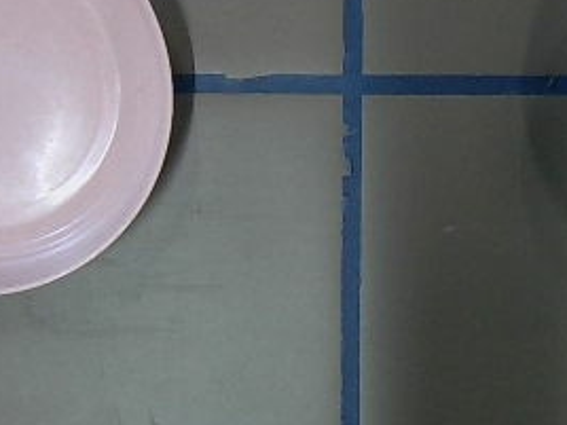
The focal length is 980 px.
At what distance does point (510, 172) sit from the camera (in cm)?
50.3

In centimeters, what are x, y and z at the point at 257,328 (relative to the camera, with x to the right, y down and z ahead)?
(-1.4, 6.2, 52.2)

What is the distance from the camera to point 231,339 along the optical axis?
0.524 m

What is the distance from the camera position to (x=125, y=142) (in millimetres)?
506

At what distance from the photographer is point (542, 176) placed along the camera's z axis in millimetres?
502

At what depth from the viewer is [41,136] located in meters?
0.513

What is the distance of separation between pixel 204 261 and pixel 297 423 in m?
0.102

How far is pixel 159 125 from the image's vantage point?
19.60 inches

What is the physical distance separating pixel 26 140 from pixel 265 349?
0.164 m

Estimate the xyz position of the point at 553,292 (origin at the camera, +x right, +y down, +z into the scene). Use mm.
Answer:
(143, 43, 510)

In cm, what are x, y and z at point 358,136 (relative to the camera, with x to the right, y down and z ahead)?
(3.9, -3.9, 50.6)

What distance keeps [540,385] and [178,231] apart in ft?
0.688

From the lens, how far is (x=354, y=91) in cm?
50.3

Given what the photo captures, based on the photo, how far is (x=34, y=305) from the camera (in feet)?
1.732

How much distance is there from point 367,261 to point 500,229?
72 millimetres

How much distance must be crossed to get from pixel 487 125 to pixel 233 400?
0.652 ft

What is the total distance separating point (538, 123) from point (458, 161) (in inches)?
1.80

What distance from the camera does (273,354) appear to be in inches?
20.61
